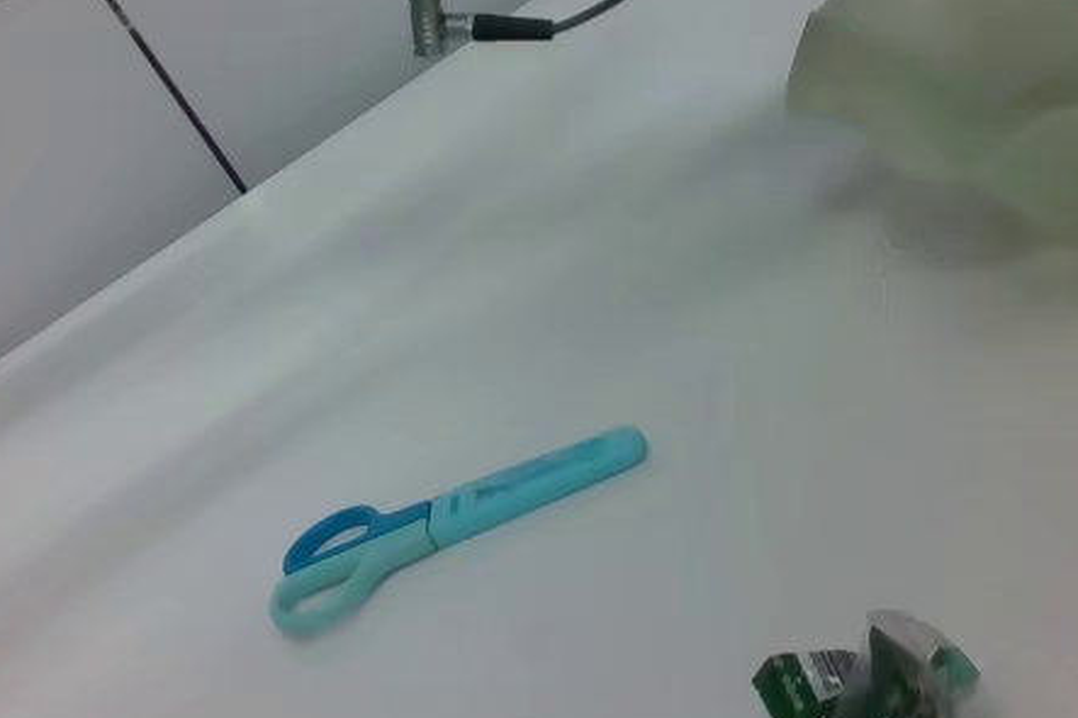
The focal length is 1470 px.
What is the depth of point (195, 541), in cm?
51.7
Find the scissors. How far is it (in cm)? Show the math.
Location: (361, 543)
Opposite edges: (270, 602), (567, 445)
Size in the image = sqrt((567 - 270)^2 + (602 - 445)^2) = 336 px
Real size ≈ 10.1 cm
Depth = focal length * real size / size in the image = 1470 * 10.1 / 336 = 44.2 cm
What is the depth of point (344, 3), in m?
0.855
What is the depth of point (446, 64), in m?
0.841
